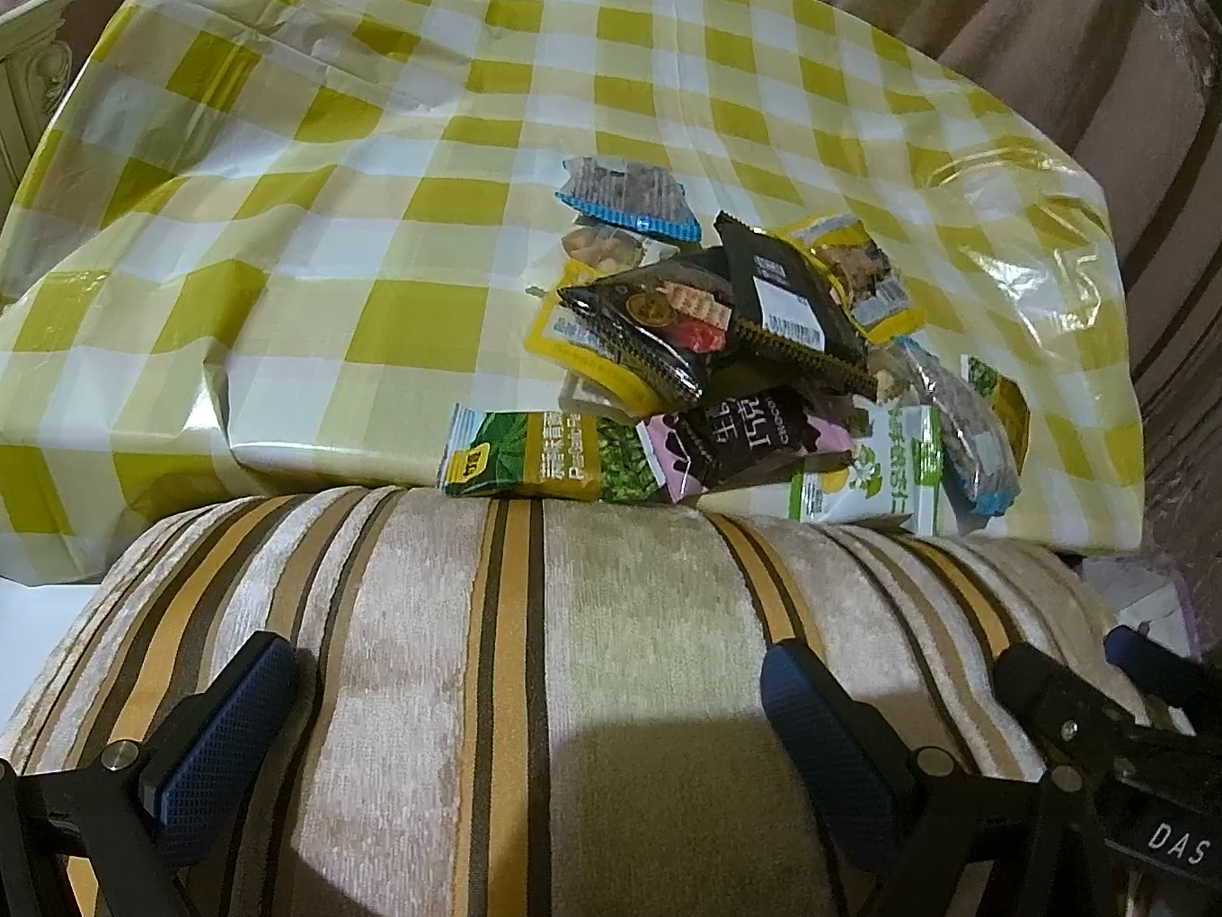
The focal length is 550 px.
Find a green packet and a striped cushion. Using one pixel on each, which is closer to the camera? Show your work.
Green packet: pixel (526, 453), depth ≈ 18.0 cm
Striped cushion: pixel (535, 805), depth ≈ 8.8 cm
Depths: 8.8 < 18.0
Closer to the camera: striped cushion
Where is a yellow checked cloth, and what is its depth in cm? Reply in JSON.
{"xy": [286, 218], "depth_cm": 26.5}
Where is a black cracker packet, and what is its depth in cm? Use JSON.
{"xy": [785, 311], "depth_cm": 18.1}
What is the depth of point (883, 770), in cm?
6.2
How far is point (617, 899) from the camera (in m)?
0.07
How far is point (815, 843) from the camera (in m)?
0.07
